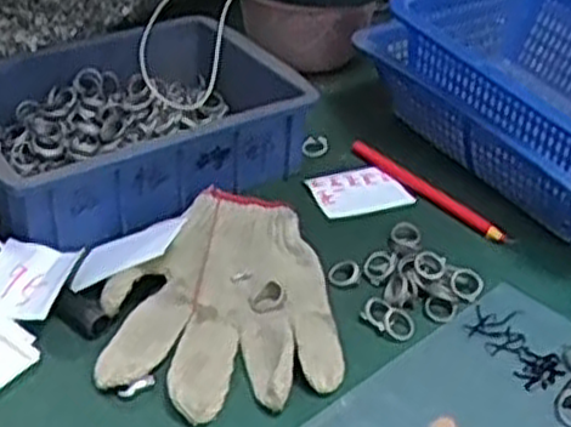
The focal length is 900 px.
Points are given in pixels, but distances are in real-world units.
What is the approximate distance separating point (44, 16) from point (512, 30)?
0.425 metres

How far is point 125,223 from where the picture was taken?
25.23 inches

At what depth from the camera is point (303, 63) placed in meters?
0.878

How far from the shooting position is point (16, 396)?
0.526 metres

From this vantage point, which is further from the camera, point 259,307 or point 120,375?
point 259,307

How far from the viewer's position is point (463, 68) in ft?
2.240

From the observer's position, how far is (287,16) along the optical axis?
83.8 centimetres

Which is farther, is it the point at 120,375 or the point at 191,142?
the point at 191,142

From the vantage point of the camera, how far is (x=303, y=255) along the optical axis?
62.8cm

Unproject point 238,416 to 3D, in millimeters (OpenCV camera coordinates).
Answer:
(-26, 115, 513)

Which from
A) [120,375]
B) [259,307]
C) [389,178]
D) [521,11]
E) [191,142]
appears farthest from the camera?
[521,11]

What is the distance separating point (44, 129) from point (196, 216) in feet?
0.502

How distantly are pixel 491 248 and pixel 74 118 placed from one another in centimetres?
34.0

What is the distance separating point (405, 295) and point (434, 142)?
0.223m

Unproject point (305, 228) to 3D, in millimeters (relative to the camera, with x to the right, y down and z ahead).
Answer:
(15, 11, 655)

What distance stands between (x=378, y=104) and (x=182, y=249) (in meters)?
0.295

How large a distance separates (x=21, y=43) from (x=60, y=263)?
239 mm

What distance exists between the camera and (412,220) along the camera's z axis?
680 millimetres

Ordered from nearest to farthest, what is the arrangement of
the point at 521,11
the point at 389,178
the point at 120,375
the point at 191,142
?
the point at 120,375, the point at 191,142, the point at 389,178, the point at 521,11

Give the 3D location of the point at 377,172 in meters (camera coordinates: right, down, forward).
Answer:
(0.075, -0.033, 0.738)

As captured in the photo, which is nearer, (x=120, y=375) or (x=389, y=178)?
(x=120, y=375)

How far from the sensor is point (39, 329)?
0.563m

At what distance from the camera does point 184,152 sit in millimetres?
652
